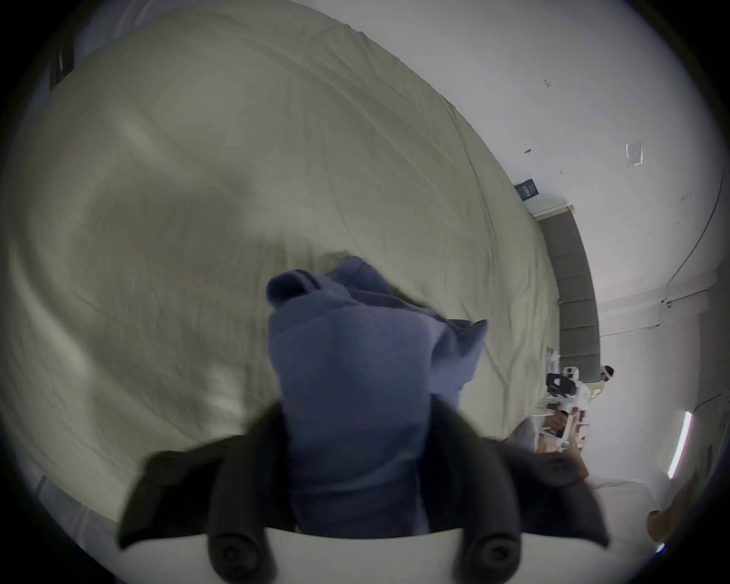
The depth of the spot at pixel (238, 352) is 0.113 meters.
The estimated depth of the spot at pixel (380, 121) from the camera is 0.241 meters.
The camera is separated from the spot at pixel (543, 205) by 1.121 meters.
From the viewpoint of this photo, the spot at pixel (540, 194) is 1.042 meters away.
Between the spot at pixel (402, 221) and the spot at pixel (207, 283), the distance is 0.193 meters.
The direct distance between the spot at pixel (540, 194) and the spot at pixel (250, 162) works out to 1.659 meters.
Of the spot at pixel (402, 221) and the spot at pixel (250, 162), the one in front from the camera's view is the spot at pixel (250, 162).
